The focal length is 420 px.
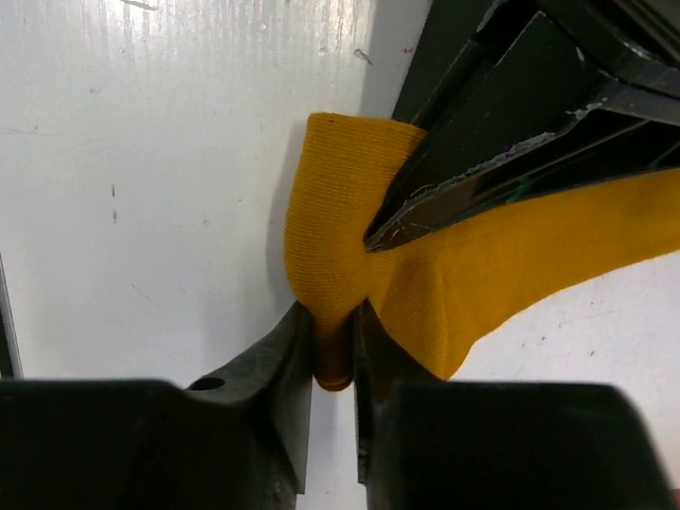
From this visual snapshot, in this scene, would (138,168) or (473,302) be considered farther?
(473,302)

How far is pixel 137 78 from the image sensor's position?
0.396 ft

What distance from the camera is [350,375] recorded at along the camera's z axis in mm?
135

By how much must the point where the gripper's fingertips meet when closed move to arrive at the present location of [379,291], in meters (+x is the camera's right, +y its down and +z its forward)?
(0.017, -0.004, 0.002)

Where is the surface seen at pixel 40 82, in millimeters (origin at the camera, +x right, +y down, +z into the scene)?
(-86, -48, 116)

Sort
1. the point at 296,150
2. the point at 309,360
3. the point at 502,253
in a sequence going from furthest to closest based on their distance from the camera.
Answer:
the point at 502,253 → the point at 296,150 → the point at 309,360

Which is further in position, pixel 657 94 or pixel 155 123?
pixel 155 123

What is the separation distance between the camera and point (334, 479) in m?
0.189

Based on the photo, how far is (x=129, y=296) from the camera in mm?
141

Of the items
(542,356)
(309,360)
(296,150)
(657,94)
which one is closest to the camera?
(657,94)

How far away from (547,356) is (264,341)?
5.85 inches

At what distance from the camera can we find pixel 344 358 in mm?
133

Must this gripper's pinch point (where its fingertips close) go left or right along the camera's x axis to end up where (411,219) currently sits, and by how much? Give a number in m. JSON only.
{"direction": "right", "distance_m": 0.025}

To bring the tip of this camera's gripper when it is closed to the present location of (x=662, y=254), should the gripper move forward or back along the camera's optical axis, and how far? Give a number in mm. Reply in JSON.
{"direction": "forward", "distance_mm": 23}

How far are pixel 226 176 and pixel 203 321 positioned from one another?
5.3 centimetres

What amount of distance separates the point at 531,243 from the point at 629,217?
43mm

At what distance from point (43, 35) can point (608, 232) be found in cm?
20.4

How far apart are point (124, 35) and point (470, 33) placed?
0.094 meters

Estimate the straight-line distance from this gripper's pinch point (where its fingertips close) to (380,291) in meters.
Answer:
0.018

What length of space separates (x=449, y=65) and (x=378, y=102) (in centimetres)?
3.9

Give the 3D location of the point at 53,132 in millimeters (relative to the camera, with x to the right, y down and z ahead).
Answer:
(-86, -35, 120)

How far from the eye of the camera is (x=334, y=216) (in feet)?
0.397

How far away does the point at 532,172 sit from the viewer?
11.6 cm

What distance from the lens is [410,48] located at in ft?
0.443

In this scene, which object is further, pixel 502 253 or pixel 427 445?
pixel 502 253

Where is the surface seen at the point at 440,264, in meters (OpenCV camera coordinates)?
(0.034, 0.004, 0.156)

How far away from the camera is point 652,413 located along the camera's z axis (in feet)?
0.734
